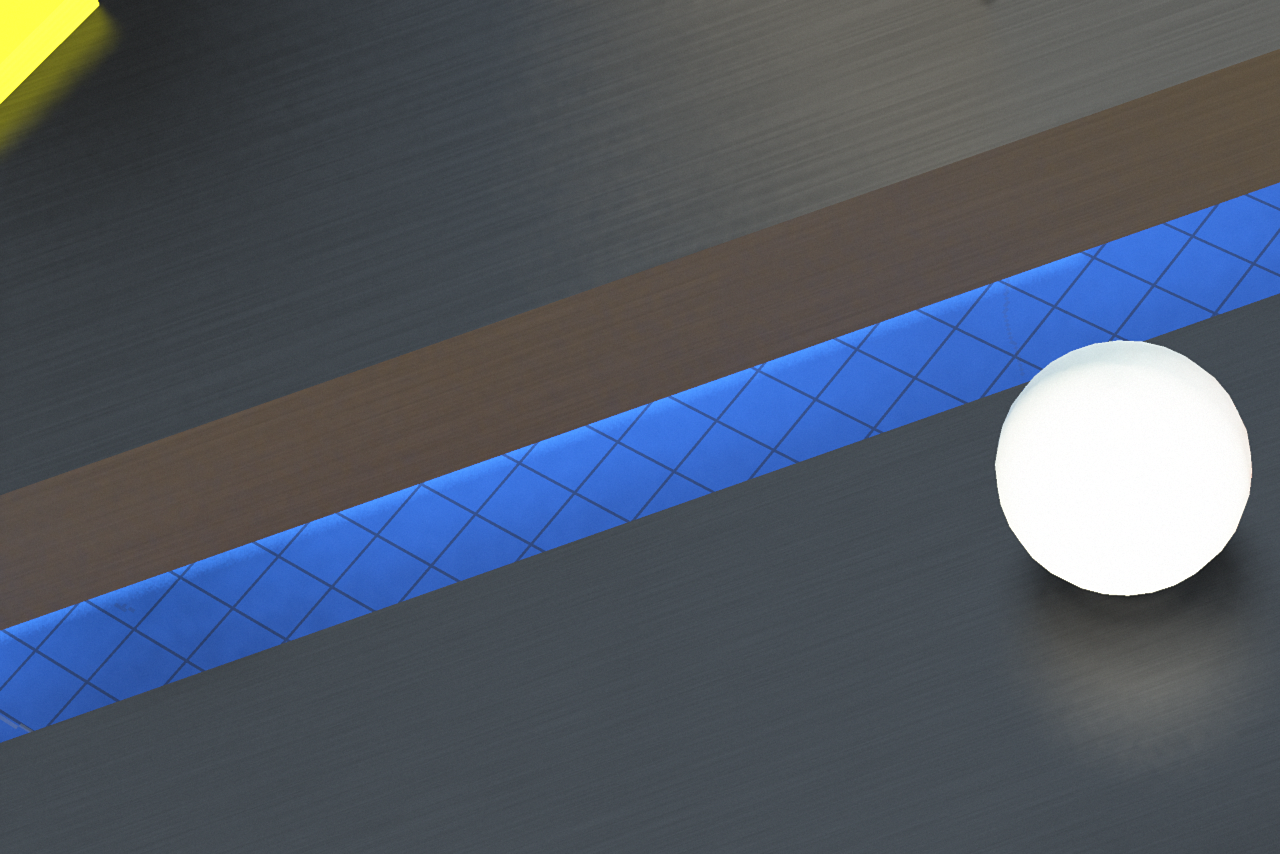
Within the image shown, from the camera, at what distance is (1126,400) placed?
24.38 inches

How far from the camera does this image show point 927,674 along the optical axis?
646mm

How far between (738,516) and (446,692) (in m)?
0.061

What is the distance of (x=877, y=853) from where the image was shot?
62.7cm

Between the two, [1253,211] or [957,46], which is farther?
[1253,211]

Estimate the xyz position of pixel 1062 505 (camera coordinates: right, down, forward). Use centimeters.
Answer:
(6.9, 1.3, 62.1)

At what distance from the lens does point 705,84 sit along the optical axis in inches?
12.49

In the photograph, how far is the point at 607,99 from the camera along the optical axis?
1.044 ft

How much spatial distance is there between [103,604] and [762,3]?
0.406 m

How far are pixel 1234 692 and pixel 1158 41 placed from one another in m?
0.335

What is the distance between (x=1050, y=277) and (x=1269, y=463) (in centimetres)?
7.1

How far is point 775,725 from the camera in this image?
645 mm

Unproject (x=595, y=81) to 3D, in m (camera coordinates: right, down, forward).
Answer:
(-0.004, -0.029, 0.320)

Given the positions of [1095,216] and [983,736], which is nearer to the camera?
[1095,216]

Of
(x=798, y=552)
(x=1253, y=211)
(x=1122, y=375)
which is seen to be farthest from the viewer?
(x=1253, y=211)

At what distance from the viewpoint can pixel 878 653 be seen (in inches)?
25.59

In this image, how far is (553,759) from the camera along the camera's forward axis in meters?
0.649
